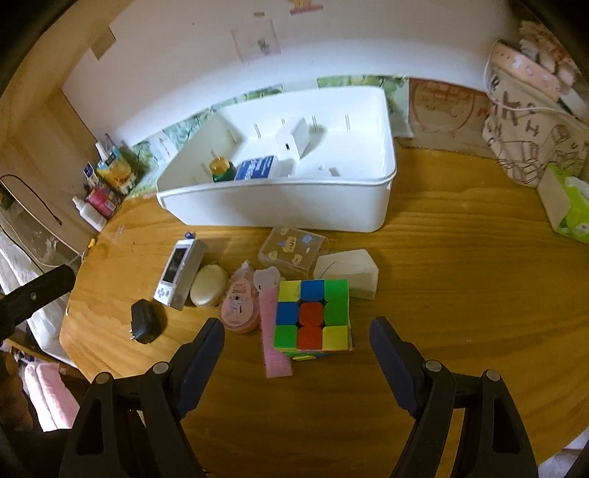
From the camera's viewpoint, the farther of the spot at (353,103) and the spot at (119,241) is the spot at (119,241).
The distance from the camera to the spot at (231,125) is 38.4 centimeters.
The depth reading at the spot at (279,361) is 17.8 centimeters.
